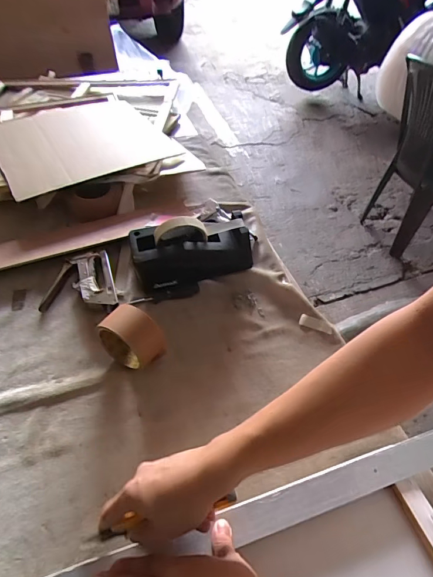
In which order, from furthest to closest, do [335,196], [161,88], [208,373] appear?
[335,196] > [161,88] > [208,373]

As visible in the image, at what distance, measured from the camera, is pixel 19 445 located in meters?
0.485

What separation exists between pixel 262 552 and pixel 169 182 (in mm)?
722

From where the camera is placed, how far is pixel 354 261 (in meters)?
1.827

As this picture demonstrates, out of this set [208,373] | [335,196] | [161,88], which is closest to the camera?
[208,373]

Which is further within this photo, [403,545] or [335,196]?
[335,196]

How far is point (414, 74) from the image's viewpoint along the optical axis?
1457 mm

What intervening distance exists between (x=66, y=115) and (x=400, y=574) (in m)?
1.120

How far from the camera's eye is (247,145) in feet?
8.305

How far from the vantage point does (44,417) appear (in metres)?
0.509

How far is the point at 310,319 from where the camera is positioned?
62.0 centimetres

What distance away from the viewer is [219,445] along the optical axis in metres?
0.358

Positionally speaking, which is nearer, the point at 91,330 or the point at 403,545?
the point at 403,545

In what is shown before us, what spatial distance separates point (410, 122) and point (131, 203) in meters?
1.313

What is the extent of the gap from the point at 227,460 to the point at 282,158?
93.77 inches

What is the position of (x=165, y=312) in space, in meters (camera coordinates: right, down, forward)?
(-0.086, 0.040, 0.640)

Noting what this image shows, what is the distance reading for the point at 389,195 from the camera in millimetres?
2170

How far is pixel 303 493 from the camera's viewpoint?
1.445 ft

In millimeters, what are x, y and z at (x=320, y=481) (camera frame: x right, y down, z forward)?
(124, 231, 450)

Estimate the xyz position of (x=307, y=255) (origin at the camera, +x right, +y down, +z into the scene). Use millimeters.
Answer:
(450, -161, 1850)

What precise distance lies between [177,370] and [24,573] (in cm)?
28.5

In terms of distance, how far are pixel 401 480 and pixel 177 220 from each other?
46.2 cm
